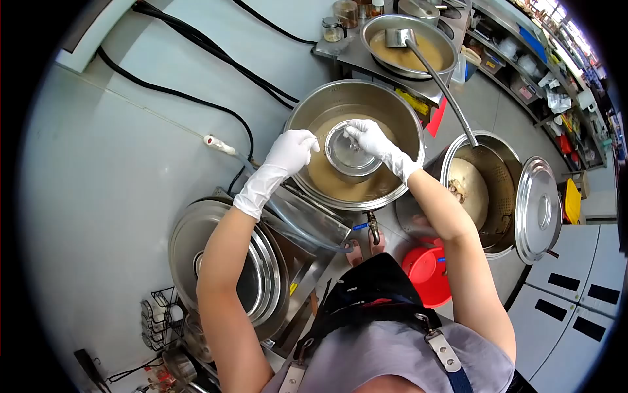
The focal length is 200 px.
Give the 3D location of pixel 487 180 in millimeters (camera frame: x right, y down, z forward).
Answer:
(750, -121, 709)

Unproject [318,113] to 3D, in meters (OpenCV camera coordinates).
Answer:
(-0.030, -0.351, 0.696)

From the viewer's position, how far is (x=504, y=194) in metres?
0.610

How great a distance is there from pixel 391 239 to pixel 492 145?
0.915 m

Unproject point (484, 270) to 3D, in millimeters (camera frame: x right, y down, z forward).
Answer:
(243, 99, 228)

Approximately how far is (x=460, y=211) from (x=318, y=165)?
2.291 ft

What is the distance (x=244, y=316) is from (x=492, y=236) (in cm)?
91.9

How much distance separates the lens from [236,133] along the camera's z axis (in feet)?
2.004

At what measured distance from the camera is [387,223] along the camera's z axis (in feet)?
4.312

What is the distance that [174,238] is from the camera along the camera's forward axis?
50.2cm

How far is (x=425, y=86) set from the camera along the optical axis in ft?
1.863

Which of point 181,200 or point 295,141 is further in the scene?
point 181,200

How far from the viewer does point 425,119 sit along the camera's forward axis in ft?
2.310

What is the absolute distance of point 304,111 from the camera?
2.061ft

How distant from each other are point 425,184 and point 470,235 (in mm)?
121

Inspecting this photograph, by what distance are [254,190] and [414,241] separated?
1257mm

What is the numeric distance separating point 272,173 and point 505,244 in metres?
0.827

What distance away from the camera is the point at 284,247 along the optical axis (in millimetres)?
613

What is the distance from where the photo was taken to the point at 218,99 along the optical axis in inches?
18.67
